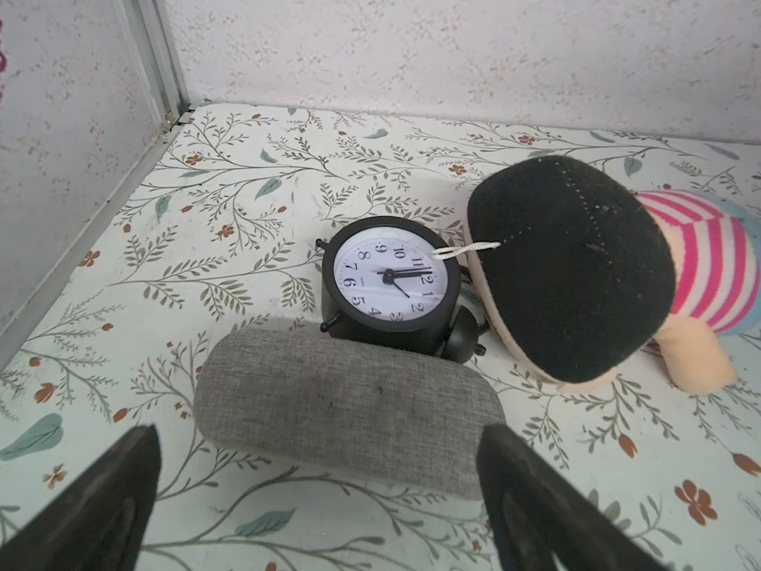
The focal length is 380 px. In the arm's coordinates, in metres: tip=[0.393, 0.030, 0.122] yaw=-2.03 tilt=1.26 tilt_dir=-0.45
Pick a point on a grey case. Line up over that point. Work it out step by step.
Grey case: at (342, 401)
Where the gripper would land: (340, 533)
Error right in the image: about 0.002 m
Error up in the image: about 0.045 m
Image right, in the arm's axes = (cos(yaw), sin(yaw)) = (cos(-2.03), sin(-2.03)) = (-0.443, -0.896)
Image up, in the arm's axes = (-sin(yaw), cos(yaw)) = (0.896, -0.443)
Move = error right * image right + error up * image up = 0.002 * (-0.443, -0.896) + 0.045 * (0.896, -0.443) = (0.039, -0.022) m
New position = tip + move = (0.393, 0.030) + (0.039, -0.022) = (0.432, 0.008) m
Distance to move = sqrt(0.039^2 + (-0.022)^2) = 0.045 m
Already lined up (within 0.02 m)? 0.045 >= 0.02, so no
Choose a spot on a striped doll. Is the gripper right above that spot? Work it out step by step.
Striped doll: at (574, 271)
Where the gripper would land: (340, 533)
Error right in the image: about 0.117 m
Error up in the image: about 0.084 m
Image right, in the arm's axes = (cos(yaw), sin(yaw)) = (cos(-2.03), sin(-2.03)) = (-0.443, -0.896)
Image up, in the arm's axes = (-sin(yaw), cos(yaw)) = (0.896, -0.443)
Move = error right * image right + error up * image up = 0.117 * (-0.443, -0.896) + 0.084 * (0.896, -0.443) = (0.023, -0.142) m
New position = tip + move = (0.393, 0.030) + (0.023, -0.142) = (0.416, -0.112) m
Distance to move = sqrt(0.023^2 + (-0.142)^2) = 0.144 m
Lined up (within 0.02 m)? 0.144 >= 0.02, so no
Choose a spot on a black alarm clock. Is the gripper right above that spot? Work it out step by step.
Black alarm clock: at (390, 276)
Where the gripper would land: (340, 533)
Error right in the image: about 0.034 m
Error up in the image: about 0.115 m
Image right, in the arm's axes = (cos(yaw), sin(yaw)) = (cos(-2.03), sin(-2.03)) = (-0.443, -0.896)
Image up, in the arm's axes = (-sin(yaw), cos(yaw)) = (0.896, -0.443)
Move = error right * image right + error up * image up = 0.034 * (-0.443, -0.896) + 0.115 * (0.896, -0.443) = (0.088, -0.081) m
New position = tip + move = (0.393, 0.030) + (0.088, -0.081) = (0.481, -0.051) m
Distance to move = sqrt(0.088^2 + (-0.081)^2) = 0.120 m
Lined up (within 0.02 m)? 0.120 >= 0.02, so no
